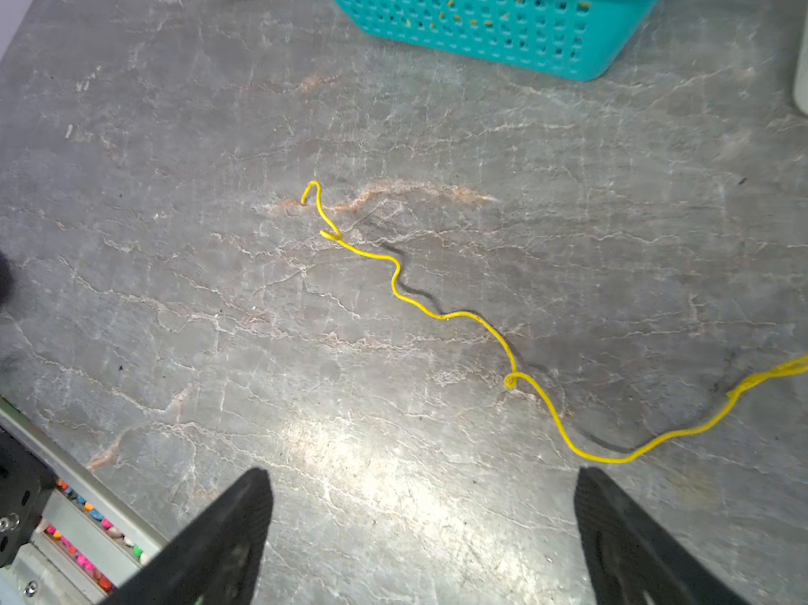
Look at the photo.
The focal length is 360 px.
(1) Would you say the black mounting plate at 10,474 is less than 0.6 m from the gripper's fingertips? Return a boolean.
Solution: true
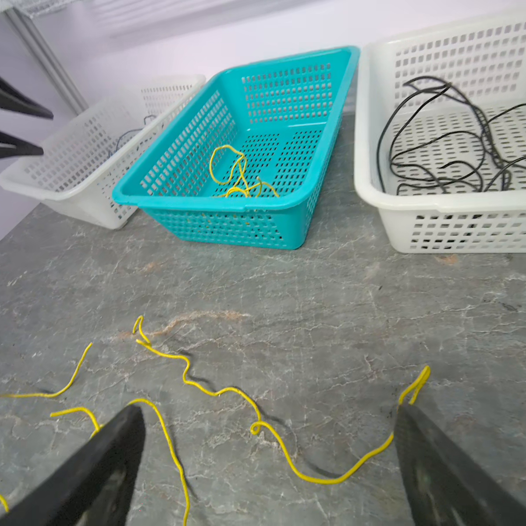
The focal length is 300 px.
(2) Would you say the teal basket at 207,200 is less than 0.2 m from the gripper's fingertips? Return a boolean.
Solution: false
